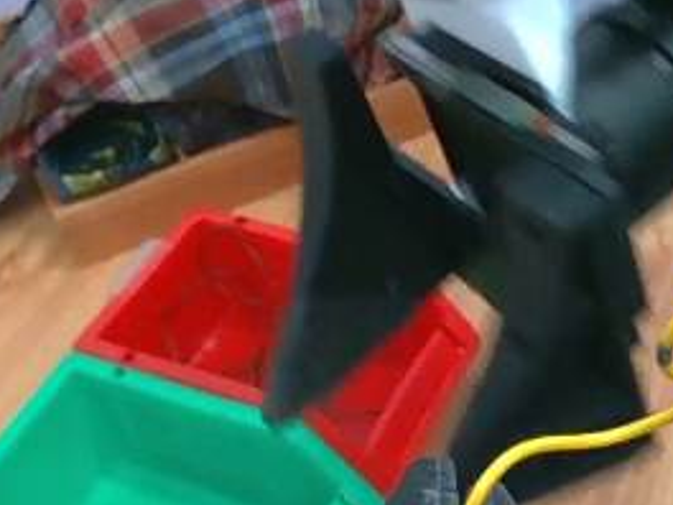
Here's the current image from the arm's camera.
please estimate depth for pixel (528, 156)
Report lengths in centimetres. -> 25.4
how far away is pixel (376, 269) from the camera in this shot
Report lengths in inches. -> 13.4
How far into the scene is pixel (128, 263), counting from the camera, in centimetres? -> 74.9
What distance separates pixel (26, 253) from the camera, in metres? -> 0.774
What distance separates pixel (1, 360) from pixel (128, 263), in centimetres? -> 10.2
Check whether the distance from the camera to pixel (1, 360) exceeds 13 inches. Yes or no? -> Yes.
